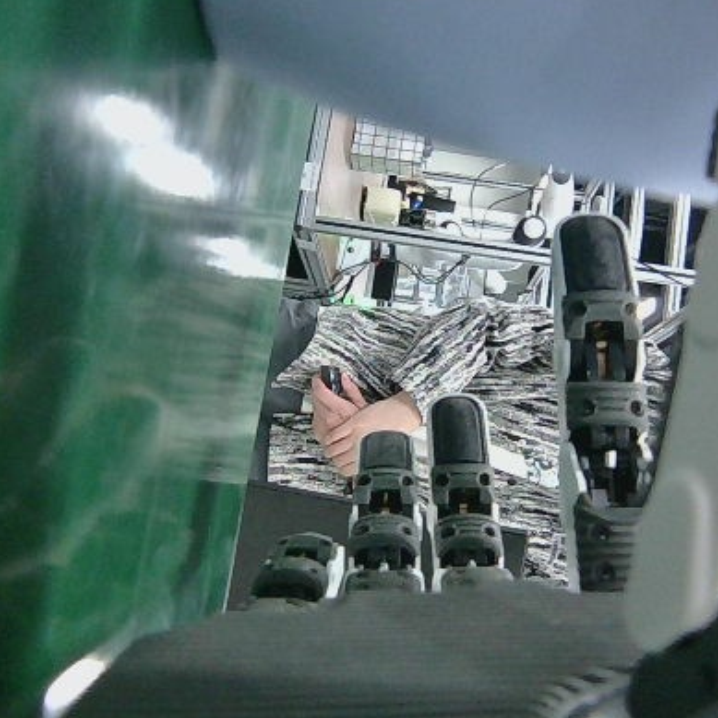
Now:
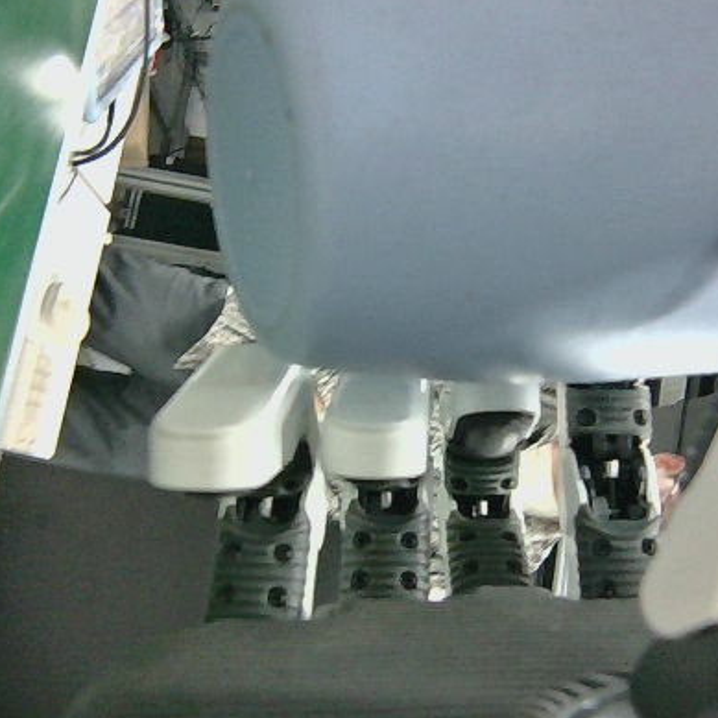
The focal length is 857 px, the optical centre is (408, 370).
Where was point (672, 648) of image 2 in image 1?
on the gripper
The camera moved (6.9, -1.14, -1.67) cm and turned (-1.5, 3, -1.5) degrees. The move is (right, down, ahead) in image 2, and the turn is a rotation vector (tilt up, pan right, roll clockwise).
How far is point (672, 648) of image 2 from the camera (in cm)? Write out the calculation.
In image 1: it moves with the camera, so can't triangulate
Depth ≈ 9.9 cm
